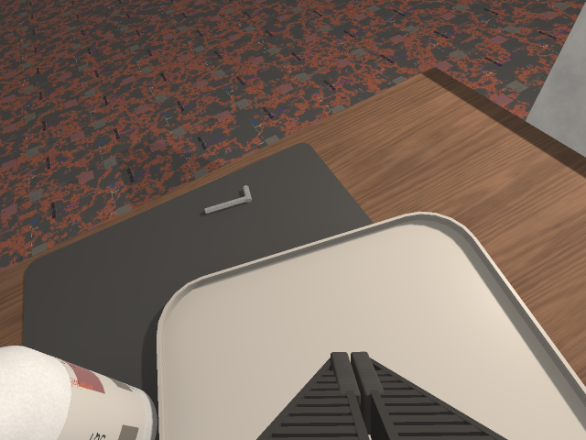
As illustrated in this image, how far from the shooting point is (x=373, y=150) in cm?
31.1

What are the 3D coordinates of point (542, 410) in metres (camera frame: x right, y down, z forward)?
(0.130, 0.099, 0.180)

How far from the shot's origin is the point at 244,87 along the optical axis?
60.85 inches

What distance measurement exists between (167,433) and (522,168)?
31.4 cm

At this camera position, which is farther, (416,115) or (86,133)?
(86,133)

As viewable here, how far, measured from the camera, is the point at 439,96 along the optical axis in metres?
0.34

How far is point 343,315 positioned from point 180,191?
7.32 inches

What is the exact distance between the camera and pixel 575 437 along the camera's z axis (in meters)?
0.17

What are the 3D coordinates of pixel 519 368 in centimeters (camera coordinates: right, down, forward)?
(12.6, 8.2, 19.2)

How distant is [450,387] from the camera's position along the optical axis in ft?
0.63

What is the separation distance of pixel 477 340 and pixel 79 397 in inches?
8.18

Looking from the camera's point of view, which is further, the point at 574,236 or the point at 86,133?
the point at 86,133

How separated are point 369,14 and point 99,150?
147.2 cm

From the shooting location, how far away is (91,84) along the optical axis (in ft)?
5.74

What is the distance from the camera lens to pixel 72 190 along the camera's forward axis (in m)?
1.30

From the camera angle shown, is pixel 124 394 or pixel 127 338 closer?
pixel 124 394

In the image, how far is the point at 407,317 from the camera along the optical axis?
8.51 inches
